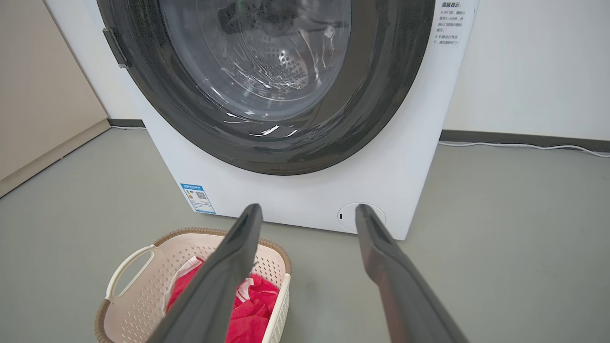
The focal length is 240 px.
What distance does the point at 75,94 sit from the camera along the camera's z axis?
1197mm

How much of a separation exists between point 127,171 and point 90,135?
0.59 m

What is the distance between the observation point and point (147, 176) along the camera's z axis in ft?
3.12

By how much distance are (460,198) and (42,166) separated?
1801 mm

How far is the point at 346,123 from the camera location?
16.23 inches

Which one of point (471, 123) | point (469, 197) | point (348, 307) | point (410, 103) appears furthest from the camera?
point (471, 123)

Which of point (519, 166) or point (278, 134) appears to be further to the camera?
point (519, 166)

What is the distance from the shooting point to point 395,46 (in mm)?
333

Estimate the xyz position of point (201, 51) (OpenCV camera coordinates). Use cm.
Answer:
(-19.9, -26.9, 45.4)

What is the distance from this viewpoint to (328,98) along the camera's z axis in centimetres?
39.4

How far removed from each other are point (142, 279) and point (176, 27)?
0.49 metres

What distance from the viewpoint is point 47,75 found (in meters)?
1.08

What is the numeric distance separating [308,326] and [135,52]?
0.64 m

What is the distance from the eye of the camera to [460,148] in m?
0.88

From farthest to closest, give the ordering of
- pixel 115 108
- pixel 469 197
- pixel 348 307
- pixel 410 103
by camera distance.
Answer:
pixel 115 108, pixel 469 197, pixel 348 307, pixel 410 103

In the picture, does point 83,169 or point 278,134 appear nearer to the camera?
point 278,134

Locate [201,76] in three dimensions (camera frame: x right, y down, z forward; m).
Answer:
(-0.210, -0.232, 0.482)

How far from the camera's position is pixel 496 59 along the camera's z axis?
2.511 feet

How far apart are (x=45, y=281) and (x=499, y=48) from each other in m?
1.51

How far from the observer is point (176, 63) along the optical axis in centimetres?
46.8

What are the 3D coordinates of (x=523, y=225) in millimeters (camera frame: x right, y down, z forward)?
(554, 90, 589)

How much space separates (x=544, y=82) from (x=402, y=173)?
2.444 feet
